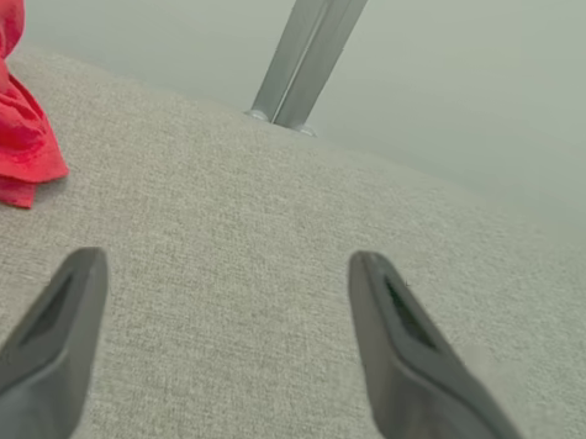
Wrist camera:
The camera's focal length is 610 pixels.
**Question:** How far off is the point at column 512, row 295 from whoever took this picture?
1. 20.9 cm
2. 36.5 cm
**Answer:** 2.

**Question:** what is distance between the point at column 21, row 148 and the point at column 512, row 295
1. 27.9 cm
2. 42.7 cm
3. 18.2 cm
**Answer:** 1.

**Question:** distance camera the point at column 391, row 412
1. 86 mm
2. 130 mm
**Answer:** 1.

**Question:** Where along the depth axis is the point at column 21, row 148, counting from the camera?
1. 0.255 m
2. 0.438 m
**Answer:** 1.

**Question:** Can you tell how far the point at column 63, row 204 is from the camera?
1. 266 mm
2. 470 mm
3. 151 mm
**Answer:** 1.

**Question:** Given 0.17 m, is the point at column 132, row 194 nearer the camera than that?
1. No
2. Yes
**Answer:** 1.

